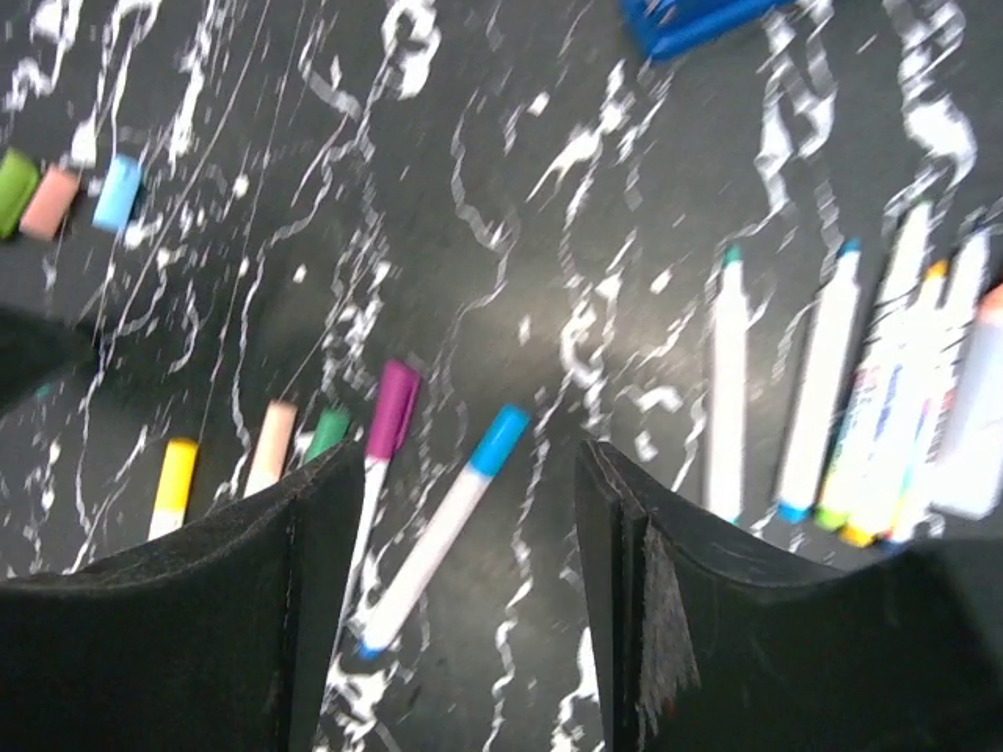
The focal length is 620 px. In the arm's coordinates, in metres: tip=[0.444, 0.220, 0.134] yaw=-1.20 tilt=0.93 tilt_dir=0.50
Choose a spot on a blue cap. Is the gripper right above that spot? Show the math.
Blue cap: at (510, 423)
Spot straight below the gripper: (517, 431)
Gap right in the image ≈ -0.003 m
Gap up in the image ≈ 0.003 m
Image right, in the arm's axes = (cos(yaw), sin(yaw)) = (cos(-1.20), sin(-1.20)) = (0.362, -0.932)
Image up, in the arm's axes = (-sin(yaw), cos(yaw)) = (0.932, 0.362)
Move = gap right · image right + gap up · image up = -0.003 · (0.362, -0.932) + 0.003 · (0.932, 0.362) = (0.002, 0.004) m
Goal = tip + move = (0.444, 0.220) + (0.002, 0.004) = (0.446, 0.224) m
Length of the move = √(0.002² + 0.004²) = 0.004 m
Lined up (within 0.02 m)? 0.004 < 0.02, so yes
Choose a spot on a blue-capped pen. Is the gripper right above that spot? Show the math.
Blue-capped pen: at (387, 618)
Spot straight below the gripper: (517, 431)
Gap right in the image ≈ -0.056 m
Gap up in the image ≈ -0.080 m
Image right, in the arm's axes = (cos(yaw), sin(yaw)) = (cos(-1.20), sin(-1.20)) = (0.362, -0.932)
Image up, in the arm's axes = (-sin(yaw), cos(yaw)) = (0.932, 0.362)
Move = gap right · image right + gap up · image up = -0.056 · (0.362, -0.932) + (-0.080) · (0.932, 0.362) = (-0.095, 0.023) m
Goal = tip + move = (0.444, 0.220) + (-0.095, 0.023) = (0.349, 0.243) m
Length of the move = √((-0.095)² + 0.023²) = 0.098 m
Lined up (within 0.02 m)? 0.098 ≥ 0.02, so no
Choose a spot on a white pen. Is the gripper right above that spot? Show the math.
White pen: at (826, 348)
Spot straight below the gripper: (517, 431)
Gap right in the image ≈ 0.121 m
Gap up in the image ≈ 0.032 m
Image right, in the arm's axes = (cos(yaw), sin(yaw)) = (cos(-1.20), sin(-1.20)) = (0.362, -0.932)
Image up, in the arm's axes = (-sin(yaw), cos(yaw)) = (0.932, 0.362)
Move = gap right · image right + gap up · image up = 0.121 · (0.362, -0.932) + 0.032 · (0.932, 0.362) = (0.074, -0.101) m
Goal = tip + move = (0.444, 0.220) + (0.074, -0.101) = (0.518, 0.119) m
Length of the move = √(0.074² + (-0.101)²) = 0.125 m
Lined up (within 0.02 m)? 0.125 ≥ 0.02, so no
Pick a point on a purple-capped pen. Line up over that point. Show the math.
Purple-capped pen: at (398, 384)
Spot straight below the gripper: (517, 431)
Gap right in the image ≈ -0.048 m
Gap up in the image ≈ 0.019 m
Image right, in the arm's axes = (cos(yaw), sin(yaw)) = (cos(-1.20), sin(-1.20)) = (0.362, -0.932)
Image up, in the arm's axes = (-sin(yaw), cos(yaw)) = (0.932, 0.362)
Move = gap right · image right + gap up · image up = -0.048 · (0.362, -0.932) + 0.019 · (0.932, 0.362) = (0.000, 0.052) m
Goal = tip + move = (0.444, 0.220) + (0.000, 0.052) = (0.444, 0.272) m
Length of the move = √(0.000² + 0.052²) = 0.052 m
Lined up to begin with (within 0.02 m)? 0.052 ≥ 0.02, so no
